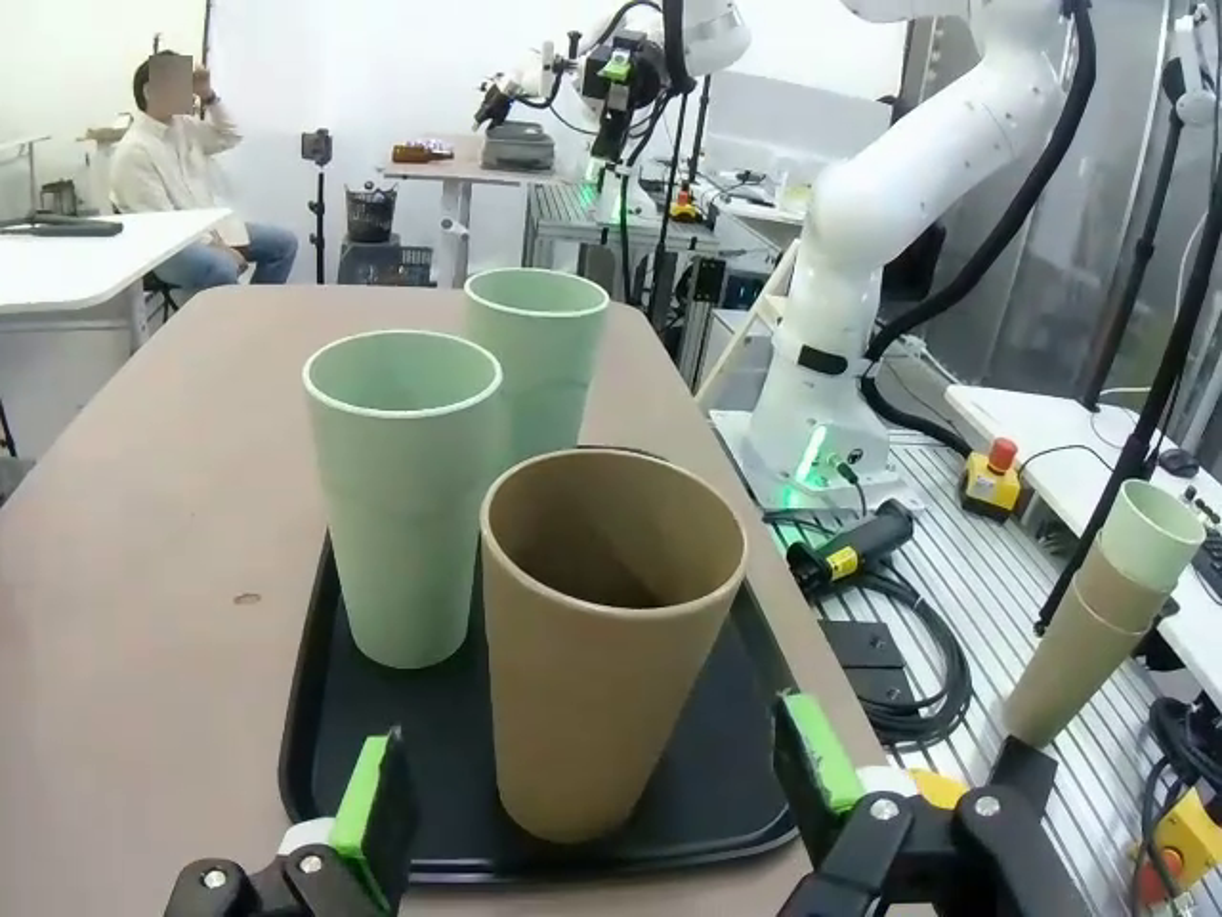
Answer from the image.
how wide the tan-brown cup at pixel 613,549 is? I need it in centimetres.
~6.8cm
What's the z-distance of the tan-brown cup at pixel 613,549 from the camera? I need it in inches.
~10.1in
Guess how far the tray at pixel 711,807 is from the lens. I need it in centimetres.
~28.8cm
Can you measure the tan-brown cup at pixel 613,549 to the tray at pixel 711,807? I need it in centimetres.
~13.6cm
